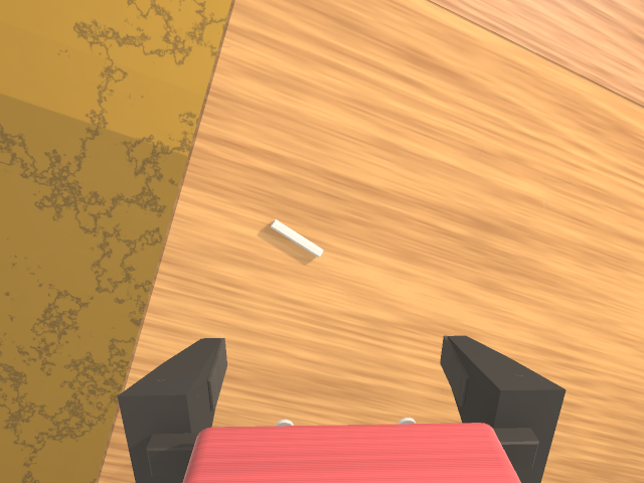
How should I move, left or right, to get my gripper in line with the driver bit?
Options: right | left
left

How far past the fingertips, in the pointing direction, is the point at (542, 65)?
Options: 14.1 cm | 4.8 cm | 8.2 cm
14.1 cm

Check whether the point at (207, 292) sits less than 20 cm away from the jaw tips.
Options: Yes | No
Yes

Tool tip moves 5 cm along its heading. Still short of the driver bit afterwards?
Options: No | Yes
Yes

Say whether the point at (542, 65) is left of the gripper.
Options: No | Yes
No

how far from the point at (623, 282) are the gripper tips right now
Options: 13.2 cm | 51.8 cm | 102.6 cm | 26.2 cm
26.2 cm

